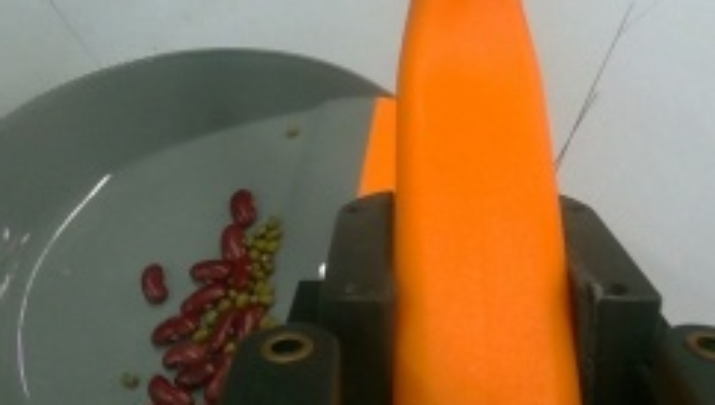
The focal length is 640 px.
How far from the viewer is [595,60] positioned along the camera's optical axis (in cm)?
26.7

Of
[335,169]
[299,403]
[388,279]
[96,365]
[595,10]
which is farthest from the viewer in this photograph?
[595,10]

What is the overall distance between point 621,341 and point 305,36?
0.838ft

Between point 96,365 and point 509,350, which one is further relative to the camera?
point 96,365

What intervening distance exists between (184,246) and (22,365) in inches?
2.56

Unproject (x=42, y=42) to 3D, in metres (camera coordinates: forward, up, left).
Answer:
(0.333, 0.080, 0.157)

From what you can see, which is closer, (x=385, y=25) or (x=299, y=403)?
(x=299, y=403)

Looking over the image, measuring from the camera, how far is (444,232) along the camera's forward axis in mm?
86

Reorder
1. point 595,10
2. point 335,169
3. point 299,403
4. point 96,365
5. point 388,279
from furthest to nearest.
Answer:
point 595,10
point 335,169
point 96,365
point 388,279
point 299,403

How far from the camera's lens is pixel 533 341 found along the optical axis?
0.254 ft

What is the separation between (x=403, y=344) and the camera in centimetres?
8.0

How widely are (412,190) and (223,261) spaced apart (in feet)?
0.503

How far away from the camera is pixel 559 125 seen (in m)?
0.248

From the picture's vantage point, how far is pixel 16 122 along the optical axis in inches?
9.15

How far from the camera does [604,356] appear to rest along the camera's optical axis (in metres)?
0.075

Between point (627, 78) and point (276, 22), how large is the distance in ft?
0.541

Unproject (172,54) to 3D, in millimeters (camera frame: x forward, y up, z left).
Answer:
(246, 55, 68)

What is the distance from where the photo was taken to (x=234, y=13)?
0.324 metres

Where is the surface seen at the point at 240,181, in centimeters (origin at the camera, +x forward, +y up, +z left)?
(25.2, 0.8, 4.5)

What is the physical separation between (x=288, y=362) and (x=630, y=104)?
0.726 feet

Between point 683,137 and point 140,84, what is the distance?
0.677 ft

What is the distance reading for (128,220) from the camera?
249mm

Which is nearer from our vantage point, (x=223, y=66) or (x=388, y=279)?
(x=388, y=279)
